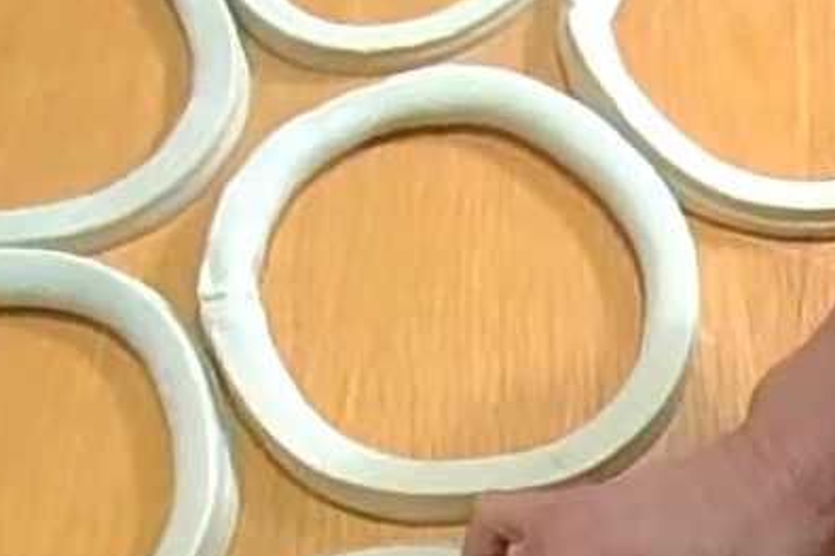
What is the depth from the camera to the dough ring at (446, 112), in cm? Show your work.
Edge pixels: (197, 291), (701, 291)
Actual size across the line of sight ≈ 19.6 cm
Size in the image = 701 − 197 = 504 px
Focal length ≈ 1330 px
Depth = focal length × actual size / size in the image = 1330 × 19.6 / 504 = 51.7 cm
